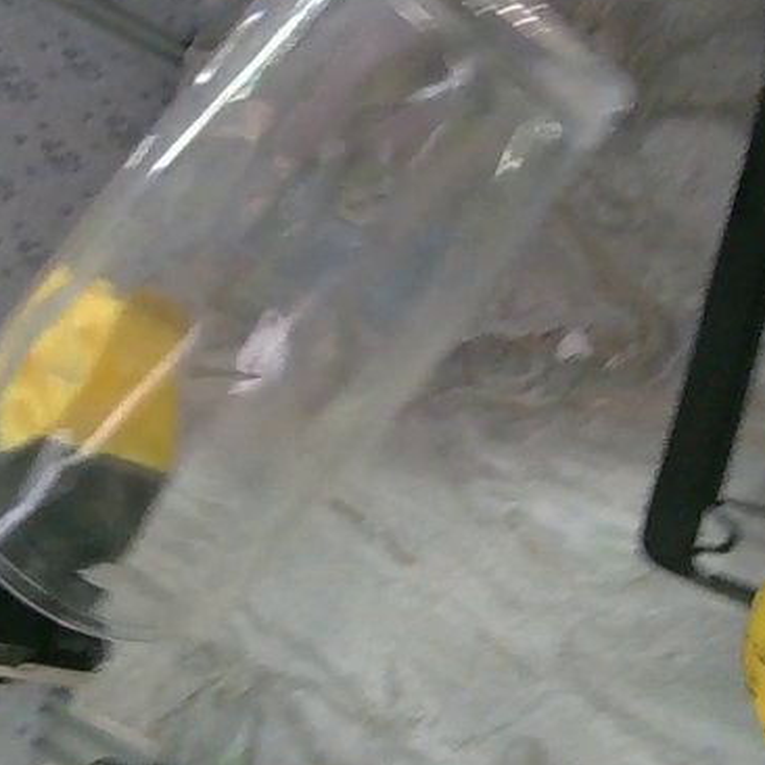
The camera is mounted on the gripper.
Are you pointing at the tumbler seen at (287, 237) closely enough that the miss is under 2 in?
yes
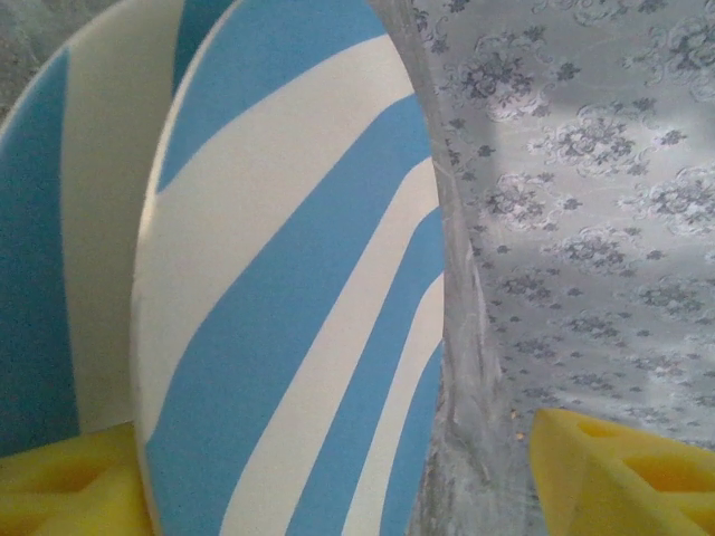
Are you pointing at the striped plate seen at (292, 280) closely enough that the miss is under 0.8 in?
no
